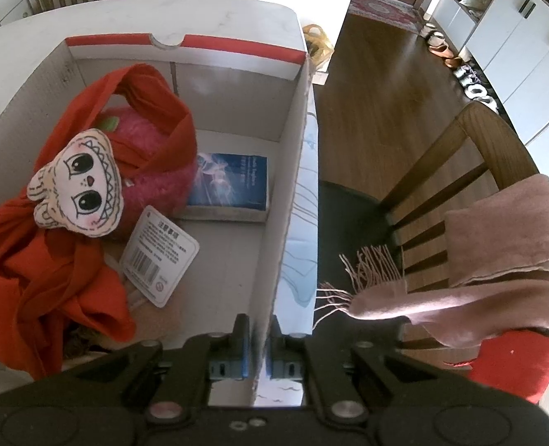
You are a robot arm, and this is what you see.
lens-to-red cloth seen at [37, 273] distance ... 12.0 cm
farther target (the tag seen at [158, 256], the blue book seen at [232, 182]) ... The blue book
depth reading for the doll-face plush seen at [79, 186] ... 11.9 cm
